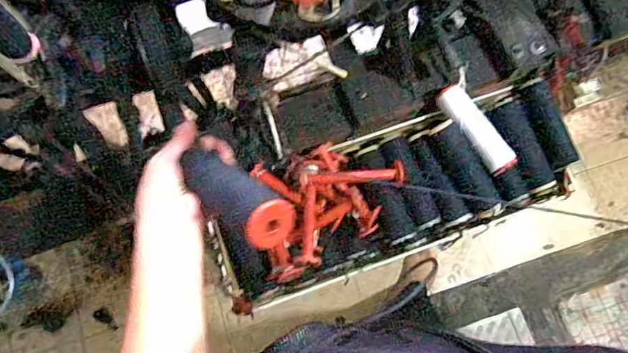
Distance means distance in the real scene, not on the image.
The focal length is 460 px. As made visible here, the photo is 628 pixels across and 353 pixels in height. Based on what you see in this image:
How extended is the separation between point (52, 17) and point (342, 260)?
20.56 inches

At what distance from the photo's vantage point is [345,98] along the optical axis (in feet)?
2.506

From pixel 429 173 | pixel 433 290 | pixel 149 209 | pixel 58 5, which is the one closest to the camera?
pixel 149 209

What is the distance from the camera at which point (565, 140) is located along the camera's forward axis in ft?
2.445

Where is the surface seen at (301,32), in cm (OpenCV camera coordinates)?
(-1.5, -18.4, 58.2)

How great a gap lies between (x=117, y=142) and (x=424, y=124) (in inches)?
19.20

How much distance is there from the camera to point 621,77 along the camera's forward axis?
4.668 feet

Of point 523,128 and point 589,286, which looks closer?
point 523,128

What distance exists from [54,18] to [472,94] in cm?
61.7

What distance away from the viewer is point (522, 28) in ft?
2.425

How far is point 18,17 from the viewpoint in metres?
0.508

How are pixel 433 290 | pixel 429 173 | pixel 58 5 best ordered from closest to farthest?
pixel 58 5 < pixel 429 173 < pixel 433 290

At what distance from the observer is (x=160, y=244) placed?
0.412 meters

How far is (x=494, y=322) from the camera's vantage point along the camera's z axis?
125.6 centimetres

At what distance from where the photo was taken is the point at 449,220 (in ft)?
2.388

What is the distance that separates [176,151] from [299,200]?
282 millimetres

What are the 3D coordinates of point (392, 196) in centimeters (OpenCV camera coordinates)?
(12.6, 3.3, 72.4)

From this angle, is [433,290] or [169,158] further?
[433,290]

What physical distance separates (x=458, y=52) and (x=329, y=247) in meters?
0.380

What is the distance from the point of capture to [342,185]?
723mm

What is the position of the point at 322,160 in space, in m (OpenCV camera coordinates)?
(0.014, -0.025, 0.721)

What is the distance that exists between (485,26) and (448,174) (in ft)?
0.817

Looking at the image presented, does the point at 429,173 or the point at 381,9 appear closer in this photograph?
the point at 381,9
